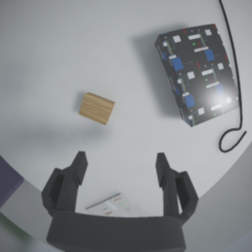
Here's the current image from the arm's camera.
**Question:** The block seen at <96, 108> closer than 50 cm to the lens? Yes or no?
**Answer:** Yes

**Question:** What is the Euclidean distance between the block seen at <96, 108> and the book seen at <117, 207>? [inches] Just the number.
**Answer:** 10.1

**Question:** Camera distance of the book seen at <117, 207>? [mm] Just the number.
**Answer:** 308

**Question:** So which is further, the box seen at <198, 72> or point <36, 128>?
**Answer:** point <36, 128>

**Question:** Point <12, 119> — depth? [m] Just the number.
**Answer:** 0.264

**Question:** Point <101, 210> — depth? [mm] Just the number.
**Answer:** 317

